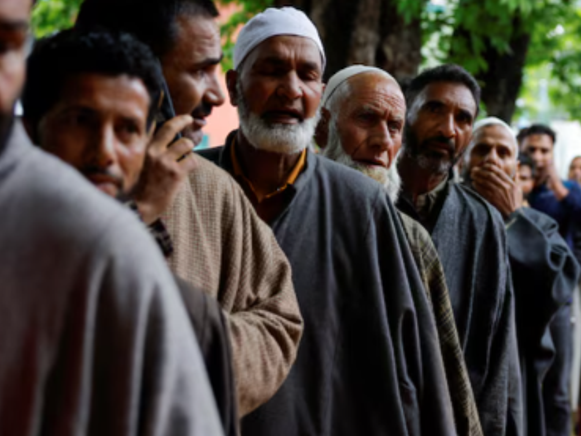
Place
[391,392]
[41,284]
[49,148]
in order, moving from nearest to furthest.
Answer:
[41,284], [49,148], [391,392]

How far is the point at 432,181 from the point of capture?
3967 mm

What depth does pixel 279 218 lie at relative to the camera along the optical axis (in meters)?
2.83

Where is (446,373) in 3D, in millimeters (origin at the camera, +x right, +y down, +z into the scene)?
(436, 437, 3234)

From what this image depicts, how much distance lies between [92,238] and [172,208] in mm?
868

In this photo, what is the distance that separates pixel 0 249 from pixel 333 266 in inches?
61.3

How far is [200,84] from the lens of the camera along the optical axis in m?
2.44

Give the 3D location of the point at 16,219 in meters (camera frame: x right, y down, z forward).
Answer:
(-0.32, 0.00, 1.37)

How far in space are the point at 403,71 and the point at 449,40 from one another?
5.59ft

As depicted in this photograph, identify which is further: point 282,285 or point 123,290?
point 282,285

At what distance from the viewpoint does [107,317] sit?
1.37 metres

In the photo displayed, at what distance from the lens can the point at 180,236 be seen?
222 centimetres

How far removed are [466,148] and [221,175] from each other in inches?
74.1

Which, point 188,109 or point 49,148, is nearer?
point 49,148

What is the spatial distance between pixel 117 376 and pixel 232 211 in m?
0.99

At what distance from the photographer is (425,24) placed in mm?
8676

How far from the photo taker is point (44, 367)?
1.35 m

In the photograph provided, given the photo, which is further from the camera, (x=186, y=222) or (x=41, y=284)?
(x=186, y=222)

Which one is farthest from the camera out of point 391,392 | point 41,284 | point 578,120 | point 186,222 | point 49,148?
point 578,120

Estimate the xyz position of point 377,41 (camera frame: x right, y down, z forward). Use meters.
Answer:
(0.54, -1.10, 7.26)

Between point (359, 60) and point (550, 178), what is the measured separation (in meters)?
1.40

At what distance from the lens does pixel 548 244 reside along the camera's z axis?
4.70 metres

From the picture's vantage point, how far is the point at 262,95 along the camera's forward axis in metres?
2.95
